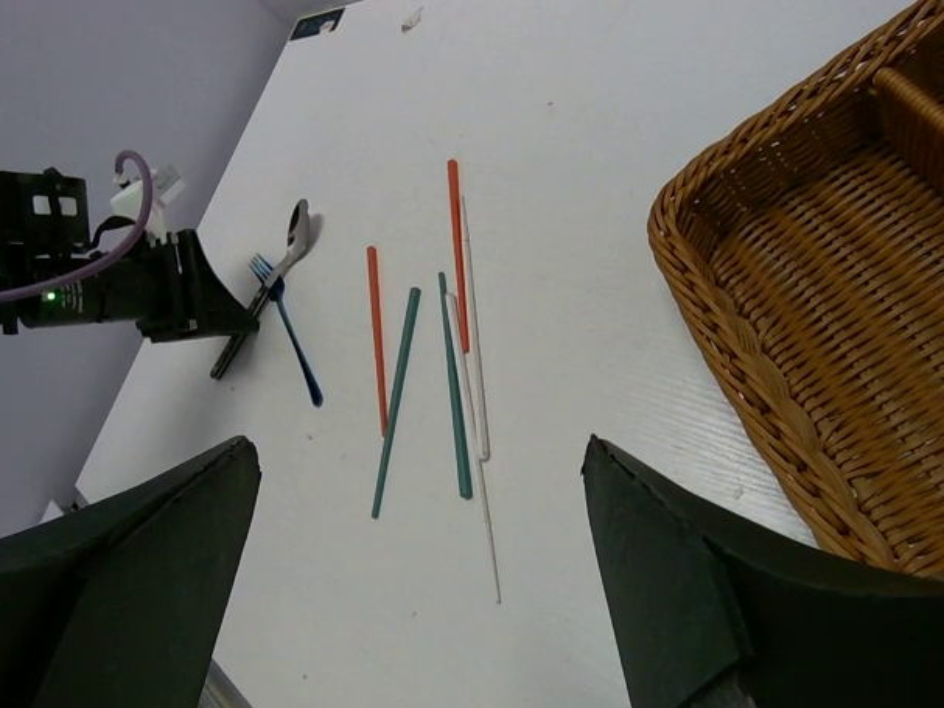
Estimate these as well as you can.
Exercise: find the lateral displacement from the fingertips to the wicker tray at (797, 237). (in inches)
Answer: 7.8 to the right
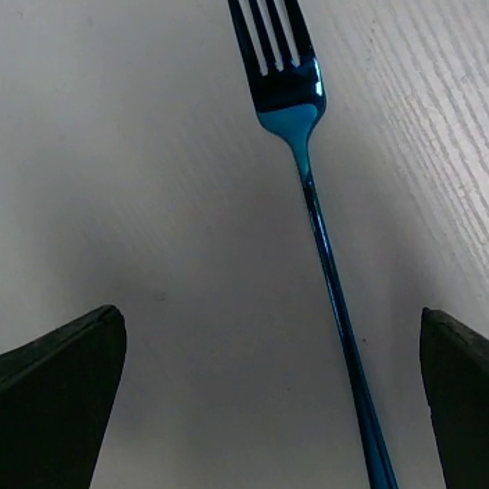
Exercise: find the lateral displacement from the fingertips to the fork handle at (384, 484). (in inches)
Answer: 1.6 to the right
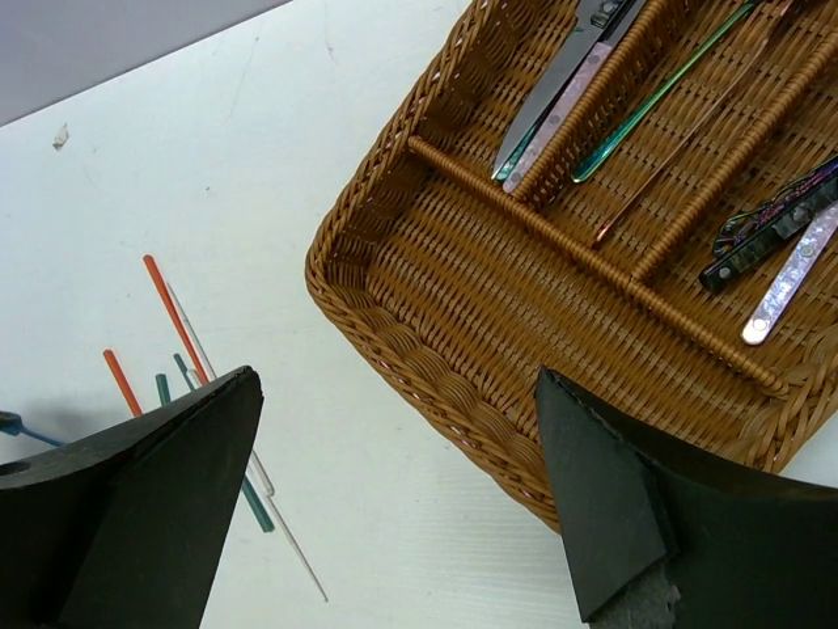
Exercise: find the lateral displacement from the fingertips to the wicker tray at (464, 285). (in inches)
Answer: 1.5 to the right
